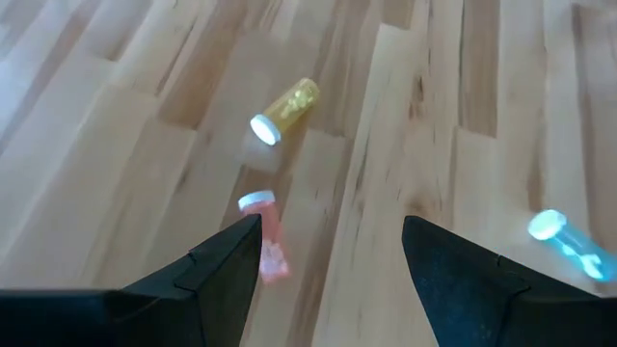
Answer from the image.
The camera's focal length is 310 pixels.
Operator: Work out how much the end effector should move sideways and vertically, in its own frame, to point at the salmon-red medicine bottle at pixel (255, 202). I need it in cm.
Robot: To line the gripper up with the salmon-red medicine bottle at pixel (255, 202) in its own frame, it should move 5.3 centimeters left and 4.7 centimeters down.
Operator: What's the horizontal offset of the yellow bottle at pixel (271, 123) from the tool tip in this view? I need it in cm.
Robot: For the yellow bottle at pixel (271, 123): 4.2 centimeters left.
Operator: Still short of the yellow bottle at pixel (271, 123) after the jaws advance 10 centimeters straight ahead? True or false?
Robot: True
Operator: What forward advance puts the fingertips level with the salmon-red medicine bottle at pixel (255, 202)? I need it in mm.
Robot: Estimated 125 millimeters.
